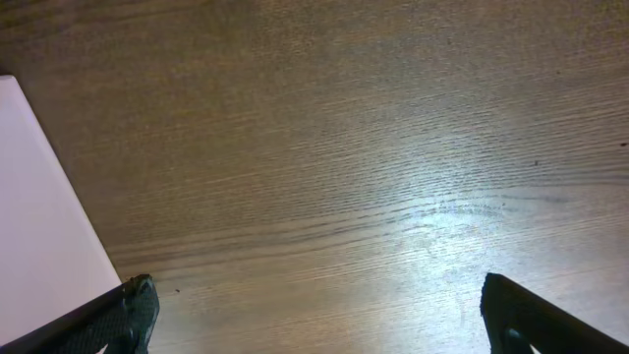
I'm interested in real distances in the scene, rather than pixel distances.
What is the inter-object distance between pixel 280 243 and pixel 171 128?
0.349 ft

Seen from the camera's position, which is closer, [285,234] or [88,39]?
[88,39]

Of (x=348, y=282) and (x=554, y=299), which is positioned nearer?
(x=348, y=282)

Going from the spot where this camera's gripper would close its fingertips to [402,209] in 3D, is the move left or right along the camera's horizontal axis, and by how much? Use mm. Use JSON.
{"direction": "right", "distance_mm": 64}

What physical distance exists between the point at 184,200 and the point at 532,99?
0.760 feet

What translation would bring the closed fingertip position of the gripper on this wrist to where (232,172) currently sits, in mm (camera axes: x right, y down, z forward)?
(-51, -37, 110)

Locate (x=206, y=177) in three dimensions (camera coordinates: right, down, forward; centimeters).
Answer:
(-6.8, 0.1, 20.5)

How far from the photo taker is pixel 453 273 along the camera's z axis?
254 millimetres

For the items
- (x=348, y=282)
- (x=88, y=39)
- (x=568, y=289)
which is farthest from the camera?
(x=568, y=289)

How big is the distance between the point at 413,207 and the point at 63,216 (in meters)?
0.224

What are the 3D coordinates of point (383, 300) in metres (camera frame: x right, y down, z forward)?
(0.059, 0.102, 0.261)

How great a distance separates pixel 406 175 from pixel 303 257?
95 mm

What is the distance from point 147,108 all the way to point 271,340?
0.688 feet

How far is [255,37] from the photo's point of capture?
17.3 cm

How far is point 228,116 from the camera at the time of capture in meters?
0.190

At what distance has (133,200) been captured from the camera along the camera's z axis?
209 mm

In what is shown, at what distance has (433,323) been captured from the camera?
0.277 meters

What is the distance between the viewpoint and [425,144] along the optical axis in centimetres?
20.6

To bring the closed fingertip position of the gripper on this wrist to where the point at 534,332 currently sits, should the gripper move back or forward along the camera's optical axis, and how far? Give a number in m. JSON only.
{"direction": "back", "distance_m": 0.022}

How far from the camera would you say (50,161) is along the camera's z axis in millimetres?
187

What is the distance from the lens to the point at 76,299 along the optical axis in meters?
0.188

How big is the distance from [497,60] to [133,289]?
0.212 metres

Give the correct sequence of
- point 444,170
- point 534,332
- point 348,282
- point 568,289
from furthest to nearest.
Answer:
point 568,289 > point 348,282 > point 444,170 > point 534,332

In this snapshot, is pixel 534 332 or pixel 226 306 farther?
pixel 226 306

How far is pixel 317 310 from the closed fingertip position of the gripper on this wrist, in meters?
0.182

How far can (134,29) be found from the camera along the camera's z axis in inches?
6.58

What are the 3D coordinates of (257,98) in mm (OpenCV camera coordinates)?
(-32, -45, 187)
